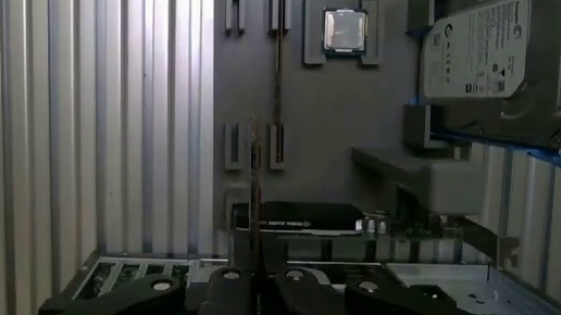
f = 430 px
the small square silver processor chip located at (344, 24) est. width:
33 millimeters
the small square silver processor chip located at (344, 24) camera range:
339 millimeters
